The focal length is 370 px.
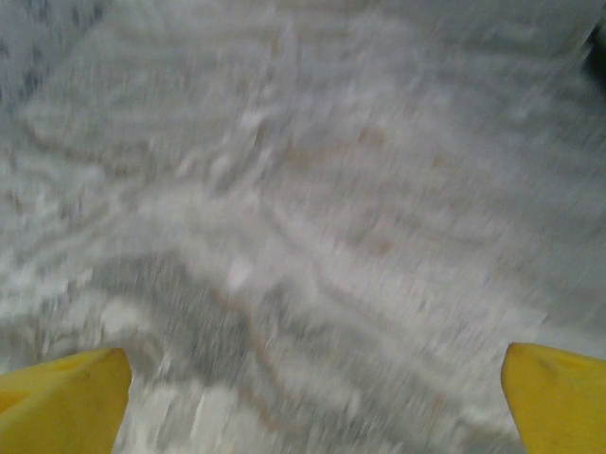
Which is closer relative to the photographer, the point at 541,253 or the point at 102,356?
the point at 102,356

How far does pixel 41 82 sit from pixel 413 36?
27.9cm

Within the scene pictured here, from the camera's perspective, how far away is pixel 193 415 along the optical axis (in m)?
0.136

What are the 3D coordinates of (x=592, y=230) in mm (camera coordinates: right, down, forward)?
(136, 1, 171)

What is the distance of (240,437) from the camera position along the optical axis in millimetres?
132

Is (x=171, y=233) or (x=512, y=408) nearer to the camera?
(x=512, y=408)

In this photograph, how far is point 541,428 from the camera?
0.079m

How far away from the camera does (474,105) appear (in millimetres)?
227

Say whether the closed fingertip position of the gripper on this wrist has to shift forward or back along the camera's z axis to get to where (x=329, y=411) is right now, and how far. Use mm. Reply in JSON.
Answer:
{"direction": "forward", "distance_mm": 42}

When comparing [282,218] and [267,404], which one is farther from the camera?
[282,218]

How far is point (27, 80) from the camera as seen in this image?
0.275 meters

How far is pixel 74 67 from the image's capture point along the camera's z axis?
0.922ft

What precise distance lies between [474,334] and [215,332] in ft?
0.346

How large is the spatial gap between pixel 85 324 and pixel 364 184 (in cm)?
14.7

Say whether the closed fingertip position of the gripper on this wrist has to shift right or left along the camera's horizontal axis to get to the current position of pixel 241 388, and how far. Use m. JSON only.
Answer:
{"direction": "left", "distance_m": 0.025}

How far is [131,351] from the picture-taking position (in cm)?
15.1

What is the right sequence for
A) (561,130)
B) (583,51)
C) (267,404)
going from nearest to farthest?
(267,404)
(561,130)
(583,51)

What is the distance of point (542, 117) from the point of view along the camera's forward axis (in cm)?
21.7

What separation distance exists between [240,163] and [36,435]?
16.4 cm

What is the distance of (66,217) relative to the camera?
195mm

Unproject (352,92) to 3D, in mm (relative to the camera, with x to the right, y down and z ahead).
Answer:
(34, -88, 241)

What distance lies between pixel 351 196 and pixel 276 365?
9.1 centimetres

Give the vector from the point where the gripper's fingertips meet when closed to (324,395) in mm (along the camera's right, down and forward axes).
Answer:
(7, 29, 45)

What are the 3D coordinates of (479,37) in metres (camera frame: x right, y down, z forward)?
(0.131, -0.139, 0.269)

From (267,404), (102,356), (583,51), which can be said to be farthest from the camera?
(583,51)

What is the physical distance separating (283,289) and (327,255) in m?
0.026

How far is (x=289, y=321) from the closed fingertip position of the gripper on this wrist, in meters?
0.063
